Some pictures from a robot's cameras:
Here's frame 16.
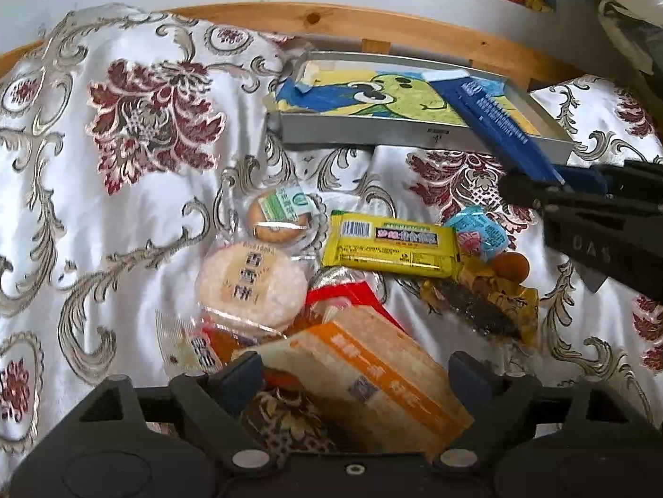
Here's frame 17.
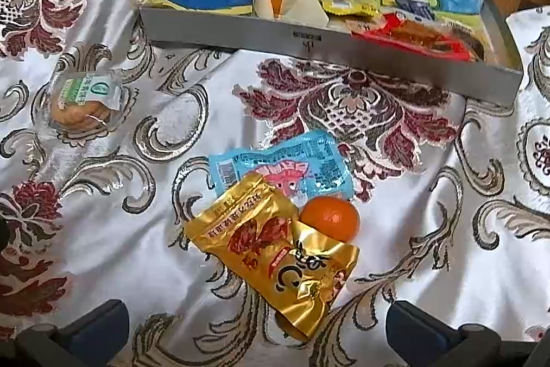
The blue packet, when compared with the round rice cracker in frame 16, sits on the right.
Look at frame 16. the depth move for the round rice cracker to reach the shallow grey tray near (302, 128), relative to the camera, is farther
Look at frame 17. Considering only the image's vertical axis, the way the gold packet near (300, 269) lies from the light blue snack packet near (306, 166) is down.
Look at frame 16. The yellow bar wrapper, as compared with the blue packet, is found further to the left in the image.
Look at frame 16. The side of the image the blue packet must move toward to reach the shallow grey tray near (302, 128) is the left.
